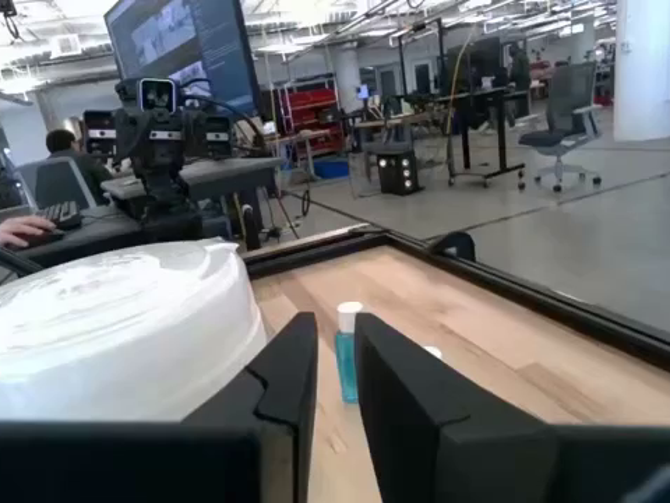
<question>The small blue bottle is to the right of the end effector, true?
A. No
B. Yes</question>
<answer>B. Yes</answer>
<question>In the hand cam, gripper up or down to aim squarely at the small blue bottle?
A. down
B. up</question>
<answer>A. down</answer>
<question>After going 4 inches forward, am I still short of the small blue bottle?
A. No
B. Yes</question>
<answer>B. Yes</answer>
